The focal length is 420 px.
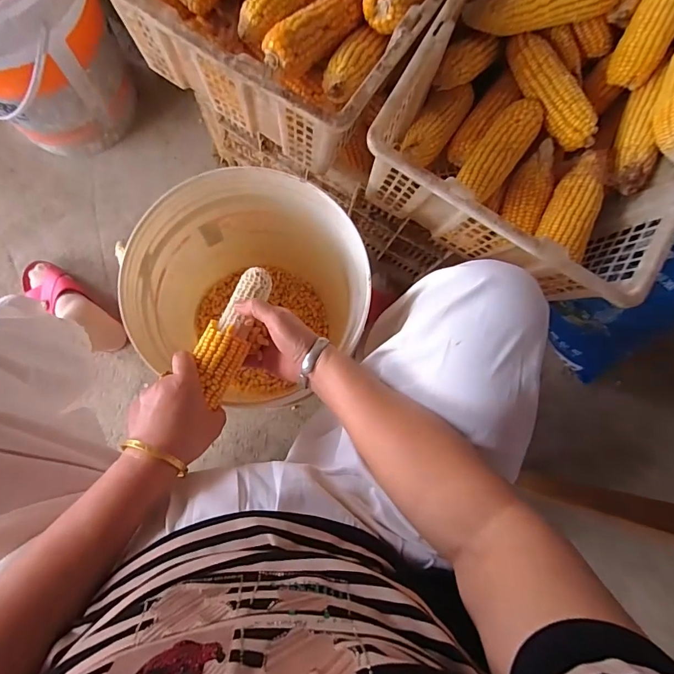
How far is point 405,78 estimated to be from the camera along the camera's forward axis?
44.6 centimetres

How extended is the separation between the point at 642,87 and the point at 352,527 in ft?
2.149

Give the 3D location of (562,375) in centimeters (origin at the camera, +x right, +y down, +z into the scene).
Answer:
(49.6, 8.6, 95.4)

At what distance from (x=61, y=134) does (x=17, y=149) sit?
0.130 meters

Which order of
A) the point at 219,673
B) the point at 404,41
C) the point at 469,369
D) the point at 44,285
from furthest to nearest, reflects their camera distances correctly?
the point at 44,285
the point at 404,41
the point at 469,369
the point at 219,673

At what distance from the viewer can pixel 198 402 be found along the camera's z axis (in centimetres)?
40.7

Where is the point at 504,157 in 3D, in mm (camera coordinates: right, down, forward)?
(203, -220, 525)

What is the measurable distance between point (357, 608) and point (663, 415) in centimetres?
95.0

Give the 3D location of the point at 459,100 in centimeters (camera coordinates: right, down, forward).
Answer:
(16.4, -32.1, 57.6)

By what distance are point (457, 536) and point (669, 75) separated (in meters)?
0.601

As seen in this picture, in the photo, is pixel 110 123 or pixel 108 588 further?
pixel 110 123

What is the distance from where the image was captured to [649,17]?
1.714ft

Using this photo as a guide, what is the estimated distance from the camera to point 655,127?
0.535 meters

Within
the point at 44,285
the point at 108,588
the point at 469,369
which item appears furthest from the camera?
the point at 44,285

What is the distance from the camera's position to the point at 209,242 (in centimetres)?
66.6

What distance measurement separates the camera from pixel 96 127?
78.4cm

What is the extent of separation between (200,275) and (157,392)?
15.86 inches

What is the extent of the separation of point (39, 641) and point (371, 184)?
0.548 metres

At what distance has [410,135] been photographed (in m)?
0.573

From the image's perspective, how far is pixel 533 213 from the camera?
0.558 m

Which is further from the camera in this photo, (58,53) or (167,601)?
(58,53)

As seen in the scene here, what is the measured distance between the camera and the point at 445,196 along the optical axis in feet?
1.467

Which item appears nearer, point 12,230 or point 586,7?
point 586,7
